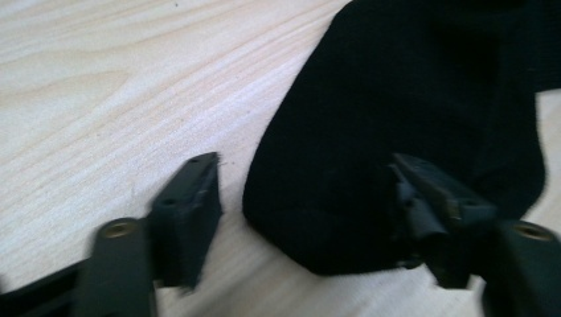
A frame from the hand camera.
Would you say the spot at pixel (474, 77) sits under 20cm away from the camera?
yes
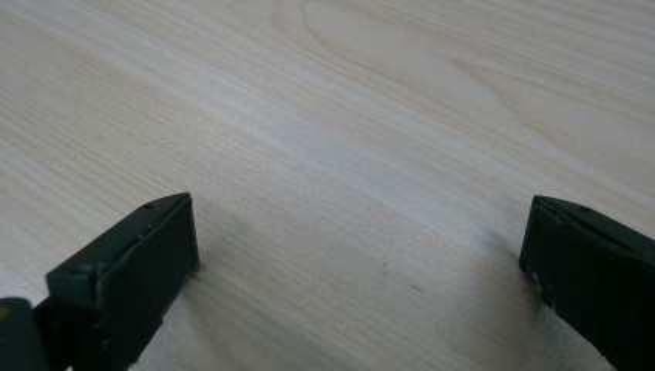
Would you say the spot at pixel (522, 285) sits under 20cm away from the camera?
yes
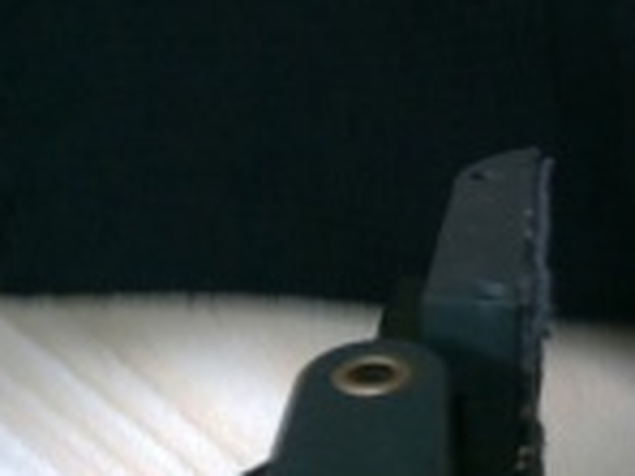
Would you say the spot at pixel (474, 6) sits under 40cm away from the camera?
yes
